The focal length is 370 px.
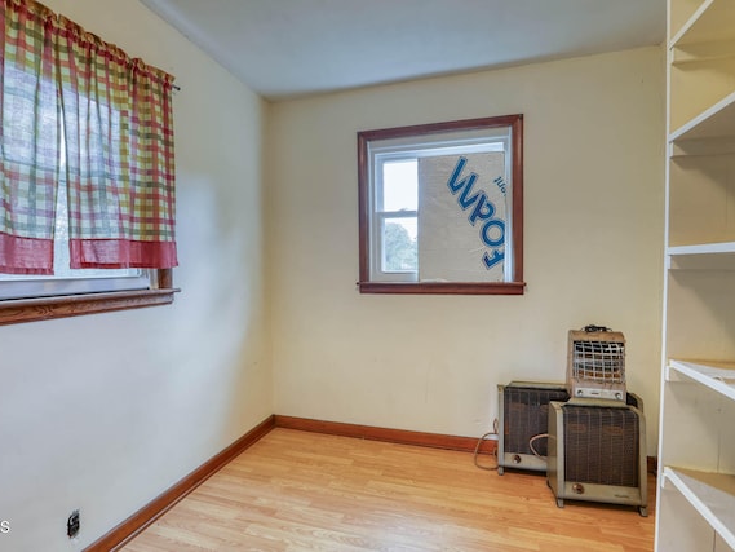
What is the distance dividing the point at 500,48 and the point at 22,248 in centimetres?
236

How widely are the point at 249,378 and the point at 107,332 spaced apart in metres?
1.14

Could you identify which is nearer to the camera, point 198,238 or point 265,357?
point 198,238

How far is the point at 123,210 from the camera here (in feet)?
4.97

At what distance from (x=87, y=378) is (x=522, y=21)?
2498mm

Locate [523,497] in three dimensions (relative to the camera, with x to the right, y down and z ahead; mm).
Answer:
(795, 1130, 1940)

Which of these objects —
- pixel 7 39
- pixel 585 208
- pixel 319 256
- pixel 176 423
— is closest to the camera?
pixel 7 39

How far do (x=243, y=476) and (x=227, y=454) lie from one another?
221 mm

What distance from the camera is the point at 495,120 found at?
2299 millimetres

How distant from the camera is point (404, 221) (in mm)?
2539

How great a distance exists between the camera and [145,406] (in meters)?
1.68

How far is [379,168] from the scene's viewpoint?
259 centimetres

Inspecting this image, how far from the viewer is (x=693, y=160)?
3.47 feet

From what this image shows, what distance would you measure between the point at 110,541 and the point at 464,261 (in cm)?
223

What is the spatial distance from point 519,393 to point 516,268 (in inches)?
28.7

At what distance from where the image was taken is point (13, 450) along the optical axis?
1.18 m

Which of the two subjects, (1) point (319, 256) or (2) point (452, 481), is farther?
(1) point (319, 256)

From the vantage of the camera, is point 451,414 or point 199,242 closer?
point 199,242

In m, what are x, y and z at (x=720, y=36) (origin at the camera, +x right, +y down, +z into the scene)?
(0.92, -0.62, 1.01)

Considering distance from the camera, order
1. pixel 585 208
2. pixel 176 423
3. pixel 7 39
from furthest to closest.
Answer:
pixel 585 208 → pixel 176 423 → pixel 7 39

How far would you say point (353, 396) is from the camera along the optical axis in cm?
263

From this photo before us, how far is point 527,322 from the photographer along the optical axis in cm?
231

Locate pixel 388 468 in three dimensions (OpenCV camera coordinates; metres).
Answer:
(0.12, 1.13, 2.20)
